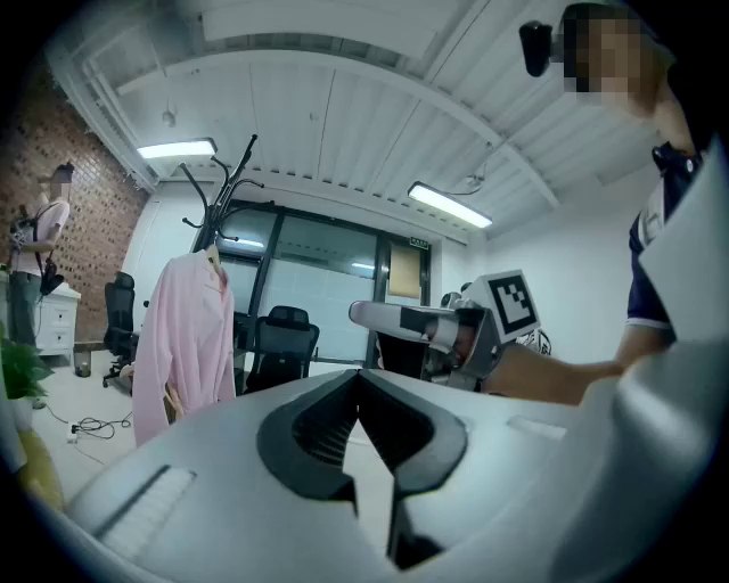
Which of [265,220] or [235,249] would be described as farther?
[265,220]

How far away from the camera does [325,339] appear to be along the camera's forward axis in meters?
2.25

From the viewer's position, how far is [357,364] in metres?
2.29

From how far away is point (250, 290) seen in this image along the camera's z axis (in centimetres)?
204.4

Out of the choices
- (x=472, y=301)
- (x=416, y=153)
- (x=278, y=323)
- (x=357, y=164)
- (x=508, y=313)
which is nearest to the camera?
(x=508, y=313)

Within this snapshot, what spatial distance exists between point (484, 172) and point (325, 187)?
2046mm

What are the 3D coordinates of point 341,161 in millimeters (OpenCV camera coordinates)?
(-219, -1528, 1762)

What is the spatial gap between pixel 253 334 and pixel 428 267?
286.0 cm

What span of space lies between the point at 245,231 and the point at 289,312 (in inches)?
69.83

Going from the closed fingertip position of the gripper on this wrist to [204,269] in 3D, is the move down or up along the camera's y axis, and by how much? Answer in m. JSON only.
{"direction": "up", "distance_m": 0.116}

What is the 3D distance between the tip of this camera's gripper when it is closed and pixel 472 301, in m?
0.12

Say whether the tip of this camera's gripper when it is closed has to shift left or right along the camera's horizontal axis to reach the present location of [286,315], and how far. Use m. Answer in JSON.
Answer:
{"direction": "left", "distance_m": 0.597}

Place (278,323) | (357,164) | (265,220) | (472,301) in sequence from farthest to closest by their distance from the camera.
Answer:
(265,220) > (357,164) > (278,323) > (472,301)

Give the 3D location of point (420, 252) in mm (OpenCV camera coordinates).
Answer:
(1072, -647, 2870)

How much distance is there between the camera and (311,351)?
132.2cm

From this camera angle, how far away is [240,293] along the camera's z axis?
6.586 feet

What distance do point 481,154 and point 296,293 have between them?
2.78 m

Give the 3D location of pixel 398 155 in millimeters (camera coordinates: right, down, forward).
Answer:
(428, -1488, 1599)

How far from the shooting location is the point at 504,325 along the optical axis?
123mm

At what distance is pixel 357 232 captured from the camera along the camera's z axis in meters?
2.68

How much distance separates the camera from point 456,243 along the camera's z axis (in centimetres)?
274.4

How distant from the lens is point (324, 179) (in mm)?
2071

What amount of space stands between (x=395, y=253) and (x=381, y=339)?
267.2 centimetres

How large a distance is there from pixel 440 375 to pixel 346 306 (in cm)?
225.0

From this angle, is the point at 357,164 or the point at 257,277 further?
the point at 257,277

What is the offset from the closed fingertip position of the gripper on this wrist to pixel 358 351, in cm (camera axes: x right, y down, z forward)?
(-2.8, 82.8, 222.8)

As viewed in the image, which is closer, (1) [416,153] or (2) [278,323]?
(2) [278,323]
